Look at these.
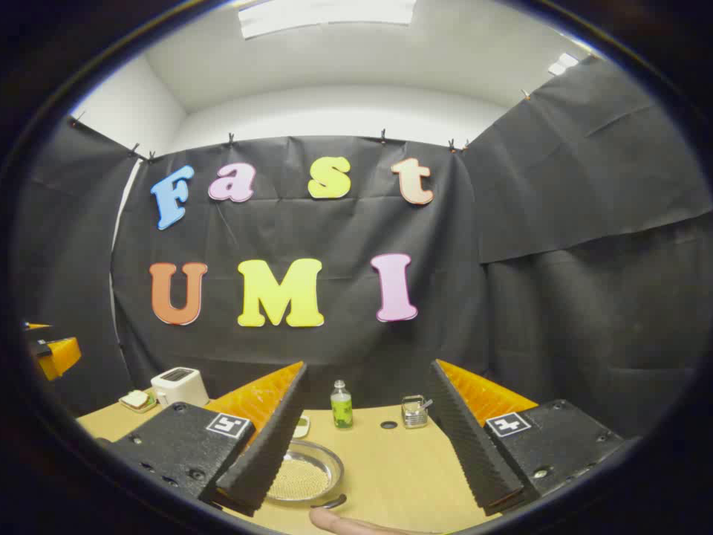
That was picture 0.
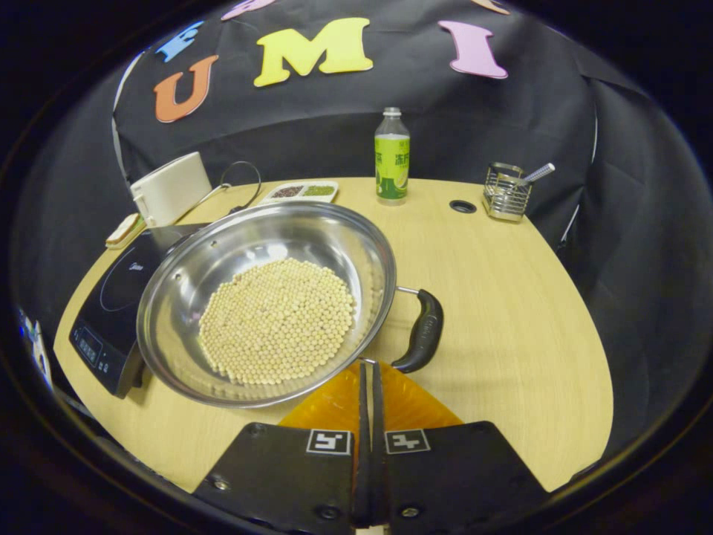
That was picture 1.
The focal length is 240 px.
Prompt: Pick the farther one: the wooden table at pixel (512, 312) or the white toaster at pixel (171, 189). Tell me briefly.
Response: The white toaster is the farther one.

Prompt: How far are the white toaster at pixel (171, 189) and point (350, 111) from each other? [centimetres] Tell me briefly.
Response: Straight line: 53.6 cm.

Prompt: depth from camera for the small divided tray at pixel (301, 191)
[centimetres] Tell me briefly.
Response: Depth: 50.1 cm.

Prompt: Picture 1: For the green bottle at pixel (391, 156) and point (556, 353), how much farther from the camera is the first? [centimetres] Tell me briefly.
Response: About 19.9 cm further away.

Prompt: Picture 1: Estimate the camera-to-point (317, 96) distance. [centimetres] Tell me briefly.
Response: 51.3 cm from the camera.

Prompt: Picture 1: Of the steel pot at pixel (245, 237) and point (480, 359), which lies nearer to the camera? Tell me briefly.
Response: Point (480, 359) is closer.

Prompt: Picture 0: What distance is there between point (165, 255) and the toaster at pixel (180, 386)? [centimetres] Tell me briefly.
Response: That's roughly 65.2 cm.

